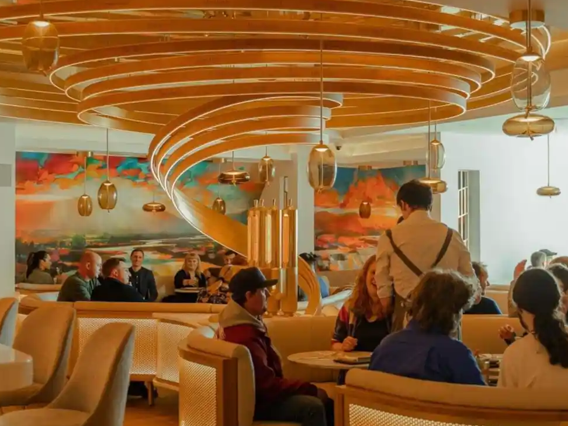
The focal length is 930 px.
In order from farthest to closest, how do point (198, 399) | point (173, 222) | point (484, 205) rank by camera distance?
point (173, 222), point (484, 205), point (198, 399)

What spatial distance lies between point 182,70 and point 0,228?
25.8 feet

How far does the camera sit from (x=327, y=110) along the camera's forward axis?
28.4 feet

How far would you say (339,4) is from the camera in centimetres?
609

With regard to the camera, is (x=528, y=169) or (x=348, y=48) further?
(x=528, y=169)

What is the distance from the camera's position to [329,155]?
7.60 m

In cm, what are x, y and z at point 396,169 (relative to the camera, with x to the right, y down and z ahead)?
(242, -93, 1988)

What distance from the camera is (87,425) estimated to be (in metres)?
3.81

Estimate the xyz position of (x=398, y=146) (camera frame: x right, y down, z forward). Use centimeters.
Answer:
(214, -125, 1732)

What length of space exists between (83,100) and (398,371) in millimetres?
5178

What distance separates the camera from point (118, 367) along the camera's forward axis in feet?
12.7

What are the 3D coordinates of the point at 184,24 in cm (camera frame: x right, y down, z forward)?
(-69, -133, 662)

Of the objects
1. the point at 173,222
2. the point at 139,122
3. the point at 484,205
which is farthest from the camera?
the point at 173,222

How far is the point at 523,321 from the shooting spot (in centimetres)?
422

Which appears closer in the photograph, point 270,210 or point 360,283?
point 360,283

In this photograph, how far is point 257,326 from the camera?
587 centimetres

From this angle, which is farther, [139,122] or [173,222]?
[173,222]

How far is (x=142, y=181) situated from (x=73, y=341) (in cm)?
1001

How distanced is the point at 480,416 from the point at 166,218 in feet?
50.9

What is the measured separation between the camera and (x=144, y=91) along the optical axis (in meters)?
8.58

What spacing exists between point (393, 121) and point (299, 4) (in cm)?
637

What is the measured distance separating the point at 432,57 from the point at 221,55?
5.37 ft

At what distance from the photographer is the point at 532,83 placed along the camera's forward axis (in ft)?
17.8
